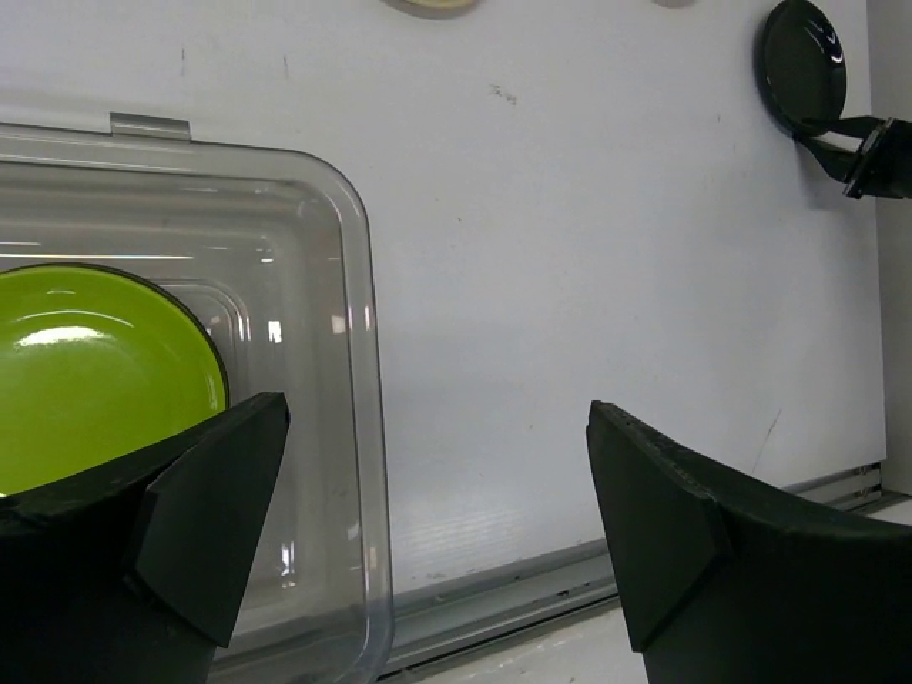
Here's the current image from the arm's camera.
Straight-line range from the fingertips to the green plate at (x=86, y=371): 243 mm.
